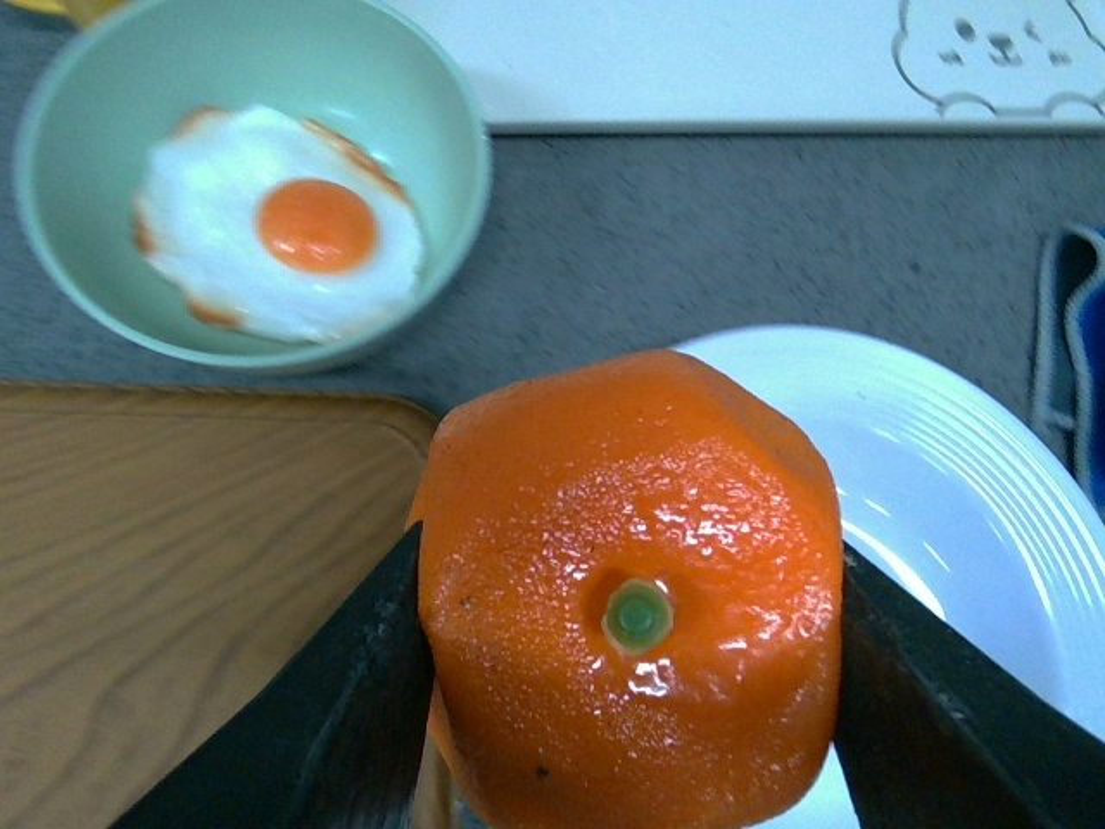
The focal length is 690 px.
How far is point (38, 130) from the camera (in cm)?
20.1
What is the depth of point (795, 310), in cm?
28.0
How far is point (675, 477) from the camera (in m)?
0.083
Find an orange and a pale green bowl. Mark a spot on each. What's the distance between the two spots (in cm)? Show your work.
Orange: at (629, 588), depth ≈ 8.0 cm
Pale green bowl: at (87, 173), depth ≈ 21.3 cm
Gap in the image plane ≈ 18.2 cm
Depth gap = 21.3 − 8.0 = 13.3 cm
Straight-line distance = √(gap in the image plane² + depth gap²) = √(18.2² + 13.3²) = 22.5 cm
